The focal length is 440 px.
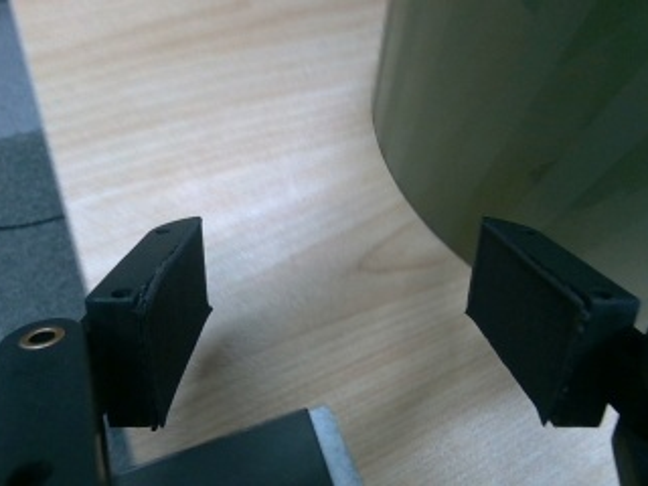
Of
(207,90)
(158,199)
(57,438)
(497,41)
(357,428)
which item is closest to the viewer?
(57,438)

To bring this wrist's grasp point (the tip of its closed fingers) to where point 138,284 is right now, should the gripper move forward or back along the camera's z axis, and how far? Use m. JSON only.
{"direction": "back", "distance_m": 0.041}

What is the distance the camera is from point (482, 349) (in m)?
0.14

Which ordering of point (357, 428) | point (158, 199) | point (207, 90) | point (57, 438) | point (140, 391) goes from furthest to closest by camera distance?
1. point (207, 90)
2. point (158, 199)
3. point (357, 428)
4. point (140, 391)
5. point (57, 438)

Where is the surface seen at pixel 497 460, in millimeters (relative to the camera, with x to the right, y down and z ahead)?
(48, 60, 122)

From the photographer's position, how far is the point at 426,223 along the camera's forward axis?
0.15 m

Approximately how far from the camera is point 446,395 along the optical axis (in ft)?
0.42

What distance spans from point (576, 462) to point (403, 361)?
0.05 m

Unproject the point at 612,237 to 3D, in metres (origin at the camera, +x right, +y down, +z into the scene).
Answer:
(0.069, -0.001, 0.108)

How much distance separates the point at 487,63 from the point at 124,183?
4.55 inches

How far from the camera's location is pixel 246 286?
136 mm

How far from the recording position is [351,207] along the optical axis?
0.507 feet

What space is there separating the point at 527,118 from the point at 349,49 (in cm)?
11.0

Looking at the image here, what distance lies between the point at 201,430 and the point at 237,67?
0.448ft

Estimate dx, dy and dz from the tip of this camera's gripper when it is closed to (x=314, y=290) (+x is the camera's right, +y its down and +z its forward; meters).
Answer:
(-0.008, 0.007, 0.025)

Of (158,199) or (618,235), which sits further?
(158,199)

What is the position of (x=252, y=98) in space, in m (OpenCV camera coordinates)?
(-0.028, -0.057, 0.171)

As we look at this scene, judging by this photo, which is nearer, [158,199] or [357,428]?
[357,428]

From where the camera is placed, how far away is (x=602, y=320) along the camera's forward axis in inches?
2.72

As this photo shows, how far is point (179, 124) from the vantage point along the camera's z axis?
6.32 inches

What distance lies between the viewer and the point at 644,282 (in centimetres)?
11.4

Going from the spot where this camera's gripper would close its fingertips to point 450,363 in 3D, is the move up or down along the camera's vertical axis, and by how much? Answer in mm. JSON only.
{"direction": "down", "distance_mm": 29}

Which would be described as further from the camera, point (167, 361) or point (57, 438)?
point (167, 361)

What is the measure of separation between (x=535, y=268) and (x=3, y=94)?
4.284 ft

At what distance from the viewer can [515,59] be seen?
0.10 meters

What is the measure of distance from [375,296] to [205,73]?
0.11 metres

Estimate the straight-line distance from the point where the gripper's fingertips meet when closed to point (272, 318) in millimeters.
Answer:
32
